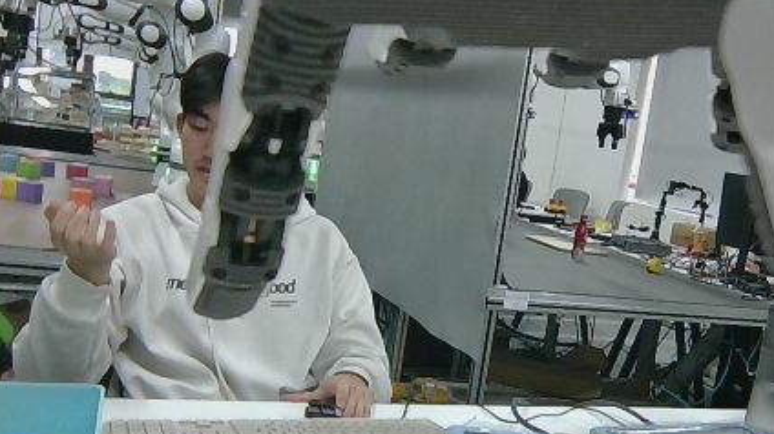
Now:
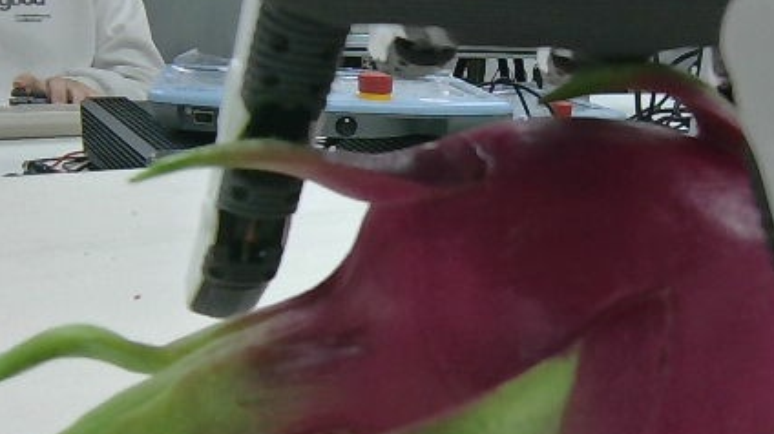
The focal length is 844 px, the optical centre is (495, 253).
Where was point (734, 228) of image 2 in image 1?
out of view
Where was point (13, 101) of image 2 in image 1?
[309, 412]
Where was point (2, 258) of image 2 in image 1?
out of view
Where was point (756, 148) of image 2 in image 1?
on the gripper
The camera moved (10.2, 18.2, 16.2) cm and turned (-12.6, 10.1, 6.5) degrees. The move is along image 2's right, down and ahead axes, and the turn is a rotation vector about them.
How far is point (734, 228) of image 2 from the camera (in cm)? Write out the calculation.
In image 1: out of view, so can't triangulate
Depth by eye ≈ 13.6 cm
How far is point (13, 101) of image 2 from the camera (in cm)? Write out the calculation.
In image 1: (309, 412)
Lens distortion: small
Without the rotation = (309, 412) rotated by (12.6, -10.1, -6.5) degrees = (160, 257)
Parallax in y = 257 - 101 = 156 px
Pixels from centre = 257 - 253 = 4 px
Depth = (focal length × move down - pixels from centre × move ahead) / parallax = (844 × 18.2 - 4 × 16.2) / 156 = (15360.8 - 64.8) / 156 = 15296 / 156 = 98.1 cm
